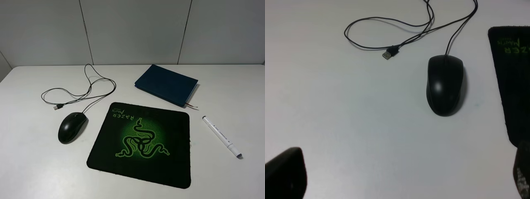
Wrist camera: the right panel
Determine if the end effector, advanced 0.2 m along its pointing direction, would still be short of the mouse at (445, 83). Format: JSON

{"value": true}

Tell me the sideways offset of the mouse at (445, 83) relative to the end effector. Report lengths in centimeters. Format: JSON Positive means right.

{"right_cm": 6.6}

